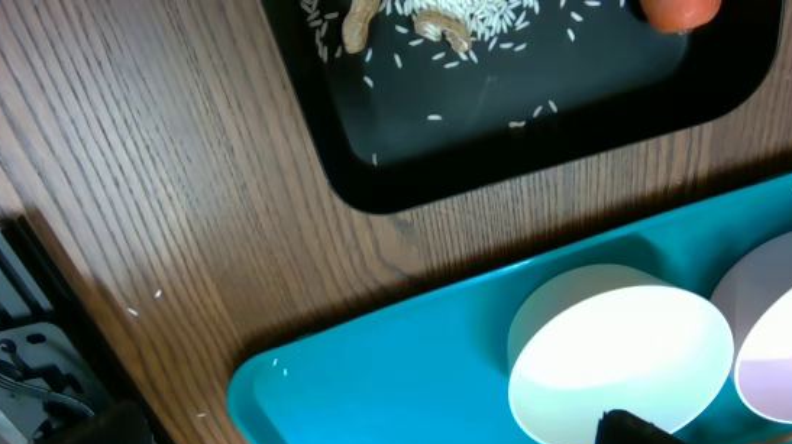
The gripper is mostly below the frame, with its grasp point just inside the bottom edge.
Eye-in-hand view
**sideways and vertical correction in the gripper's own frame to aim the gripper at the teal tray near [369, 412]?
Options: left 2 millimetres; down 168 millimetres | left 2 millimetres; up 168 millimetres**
left 2 millimetres; down 168 millimetres

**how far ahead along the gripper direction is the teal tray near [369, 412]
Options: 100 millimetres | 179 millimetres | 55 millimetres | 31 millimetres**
179 millimetres

